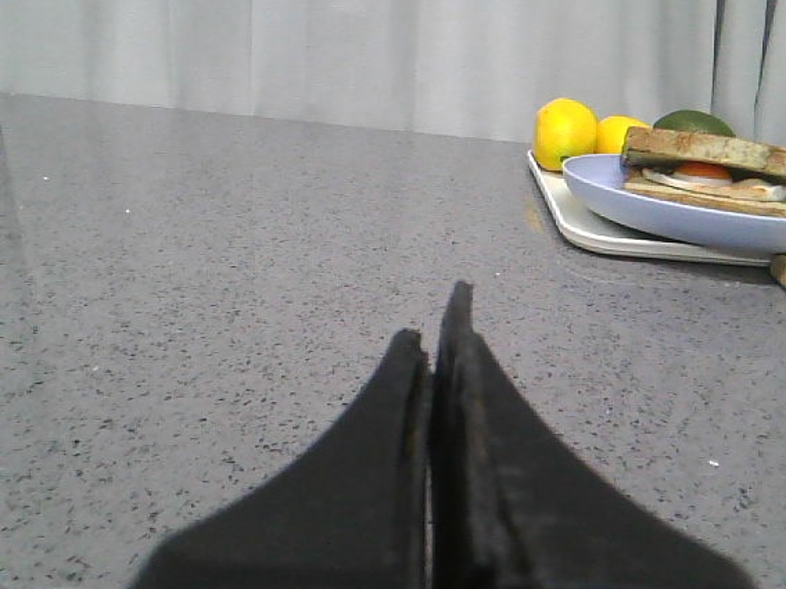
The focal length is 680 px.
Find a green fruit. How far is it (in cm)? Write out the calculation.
Position in the image: (682, 121)
Endpoints: (660, 117), (727, 125)
Apparent size = √((727 − 660)² + (125 − 117)²) = 67 px
True size ≈ 6.2 cm
Distance from the camera = focal length × true size ÷ apparent size = 680 × 6.2 ÷ 67 = 62.9 cm
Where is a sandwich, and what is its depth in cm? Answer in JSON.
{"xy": [731, 173], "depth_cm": 51.7}
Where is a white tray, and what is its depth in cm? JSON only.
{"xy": [587, 229], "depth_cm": 50.8}
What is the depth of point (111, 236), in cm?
42.6
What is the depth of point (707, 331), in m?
0.37
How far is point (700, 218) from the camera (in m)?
0.43
